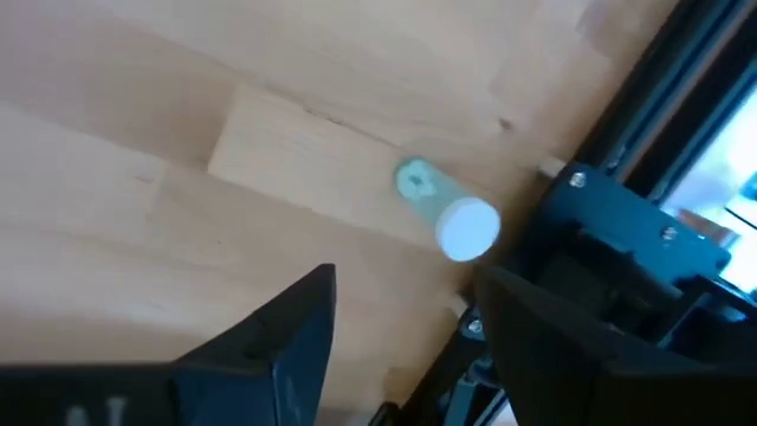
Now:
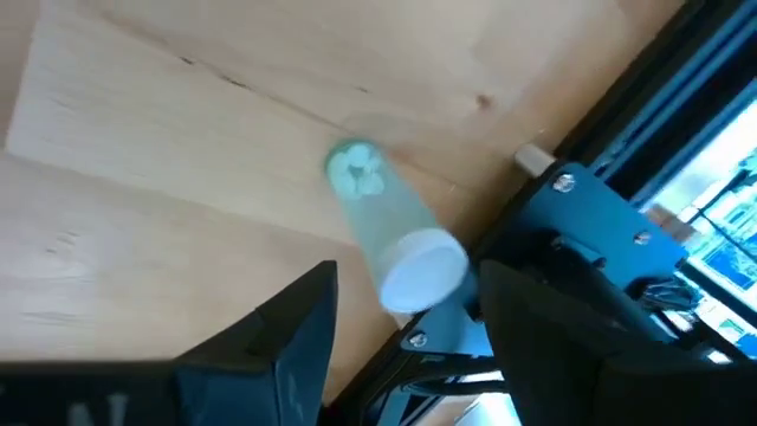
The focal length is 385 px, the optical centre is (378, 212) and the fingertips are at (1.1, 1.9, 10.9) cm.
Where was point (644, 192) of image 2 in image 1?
[658, 190]
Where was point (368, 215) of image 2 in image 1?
[426, 211]
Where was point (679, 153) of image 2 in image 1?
[682, 153]
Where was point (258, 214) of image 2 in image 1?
[348, 217]
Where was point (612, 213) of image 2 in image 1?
[628, 207]
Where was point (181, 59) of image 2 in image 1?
[305, 111]
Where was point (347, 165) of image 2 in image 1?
[409, 176]
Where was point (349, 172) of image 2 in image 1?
[411, 181]
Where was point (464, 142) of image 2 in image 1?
[493, 157]
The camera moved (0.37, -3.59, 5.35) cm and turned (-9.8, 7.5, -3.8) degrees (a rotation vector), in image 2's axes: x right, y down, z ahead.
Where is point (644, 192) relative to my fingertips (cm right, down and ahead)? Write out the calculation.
Same point in image 1: (658, 190)
Lens distortion: small
With the camera's turn undone = (658, 190) rotated by (9.8, -7.5, 3.8) degrees = (595, 143)
Shift in x = 595 - 644 = -49 px
Pixels from centre = 595 - 378 = 217 px
Depth = (focal length × move right - pixels from centre × move ahead) / shift = (385 × 0.37 - 217 × 5.35) / (-49) = (142.45 - 1160.95) / (-49) = -1018.5 / (-49) = 20.8 cm
Right of the camera = (x - centre x) × depth / focal length = (644 - 378) × 20.8 / 385 = 14.4 cm
Down from the camera = (y - centre y) × depth / focal length = (192 - 212) × 20.8 / 385 = -1.1 cm
Offset = (right, down, depth) - fingertips = (14.4, -1.1, 20.8) - (1.1, 1.9, 10.9) = (13.3, -3.0, 9.9) cm
If I closed now, would that point be between the fingertips? no
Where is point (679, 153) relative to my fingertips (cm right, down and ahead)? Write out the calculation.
Same point in image 1: (682, 153)
Lens distortion: small
With the camera's turn undone = (682, 153) rotated by (9.8, -7.5, 3.8) degrees = (621, 110)
Shift in x = 621 - 679 = -58 px
Pixels from centre = 621 - 378 = 243 px
Depth = (focal length × move right - pixels from centre × move ahead) / shift = (385 × 0.37 - 243 × 5.35) / (-58) = (142.45 - 1300.05) / (-58) = -1157.6 / (-58) = 20.0 cm
Right of the camera ≈ 15.9 cm
Down from the camera ≈ -3.1 cm
Offset = (right, down, depth) - fingertips = (15.9, -3.1, 20.0) - (1.1, 1.9, 10.9) = (14.8, -5.0, 9.1) cm
If I closed now, would that point be between the fingertips? no
